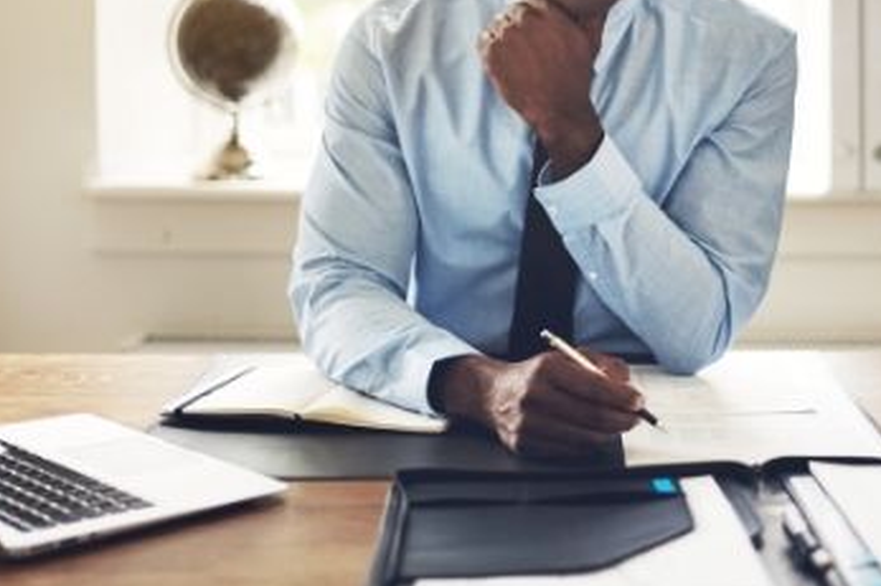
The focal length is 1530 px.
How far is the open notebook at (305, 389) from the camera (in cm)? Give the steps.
Edges: (167, 408), (446, 428)
Real size: about 23.7 cm
Size in the image = sqrt((446 - 167)^2 + (428 - 408)^2) = 280 px
Distance from the camera = focal length * real size / size in the image = 1530 * 23.7 / 280 = 129.5 cm
